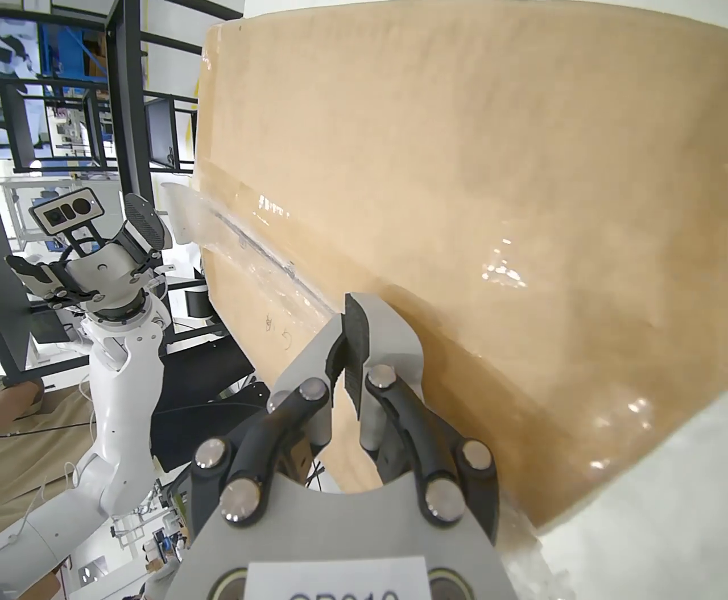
### How long would a straight line from point <225, 31> to point <203, 109> be? In cm, please.
5.9 cm

### Compute the depth of point <536, 411> in camera coordinates. In cm, please.
9.6 cm

### Tell me the distance from the camera to point <225, 31>. In cm, please.
16.4 cm

### How far away does point <303, 549> sit from the point where this was shot? In cm, please.
5.2 cm

### Report the depth value at point <207, 122>. In cm, please.
20.9 cm

### How far off is point <203, 109> from whoever took this picture? In cm, please.
20.4 cm

### Estimate the camera's range to point <429, 388>. In cm, please.
12.4 cm

